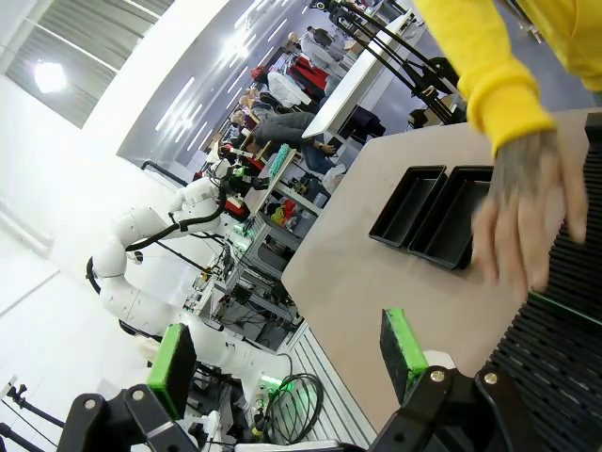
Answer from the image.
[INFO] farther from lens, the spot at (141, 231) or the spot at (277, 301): the spot at (277, 301)
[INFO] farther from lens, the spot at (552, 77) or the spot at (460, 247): the spot at (552, 77)
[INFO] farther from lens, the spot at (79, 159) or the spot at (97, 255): the spot at (79, 159)
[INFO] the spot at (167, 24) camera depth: 333 centimeters
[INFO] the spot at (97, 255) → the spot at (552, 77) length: 249 centimeters
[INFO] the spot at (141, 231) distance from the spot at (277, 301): 207 centimeters
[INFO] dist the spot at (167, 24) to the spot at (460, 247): 420 centimeters
